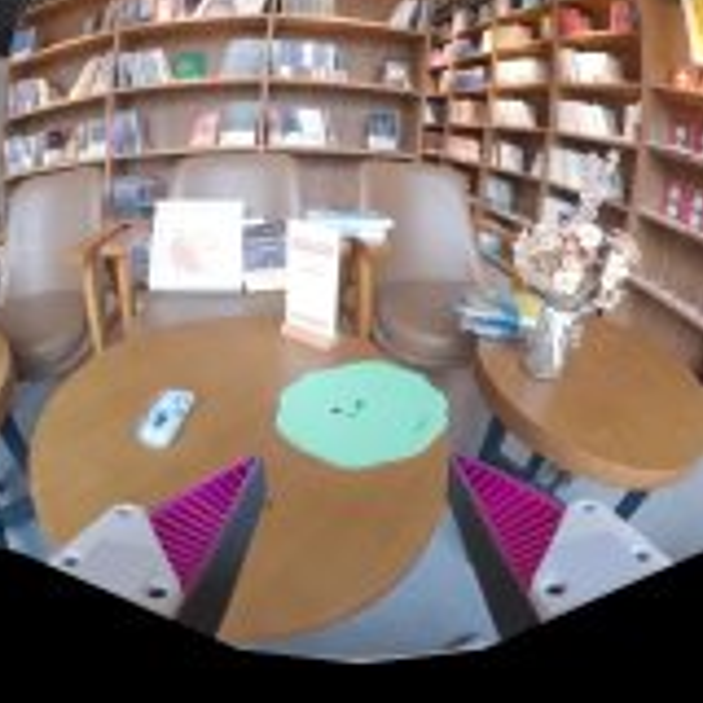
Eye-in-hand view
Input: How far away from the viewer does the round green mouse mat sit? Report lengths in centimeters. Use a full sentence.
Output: The round green mouse mat lies at roughly 55.0cm from the camera.
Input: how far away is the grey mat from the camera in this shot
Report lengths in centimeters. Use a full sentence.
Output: I'd need a view that shows the grey mat, and this one doesn't.
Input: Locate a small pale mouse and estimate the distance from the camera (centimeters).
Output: <164, 415>, 47.3cm
